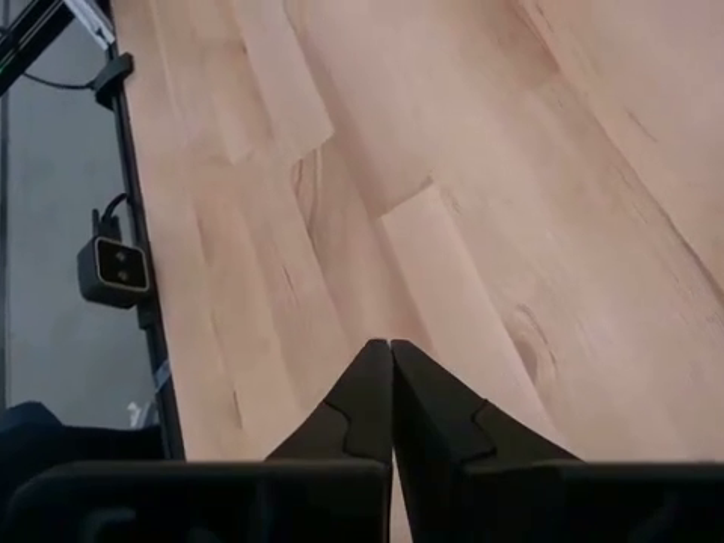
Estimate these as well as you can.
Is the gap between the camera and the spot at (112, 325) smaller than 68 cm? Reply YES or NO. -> NO
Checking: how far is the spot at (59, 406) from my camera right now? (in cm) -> 168.2
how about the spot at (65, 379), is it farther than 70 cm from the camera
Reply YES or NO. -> YES
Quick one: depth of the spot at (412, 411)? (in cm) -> 8.2
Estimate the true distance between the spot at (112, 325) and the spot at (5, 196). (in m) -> 1.172
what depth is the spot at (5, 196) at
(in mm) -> 2264
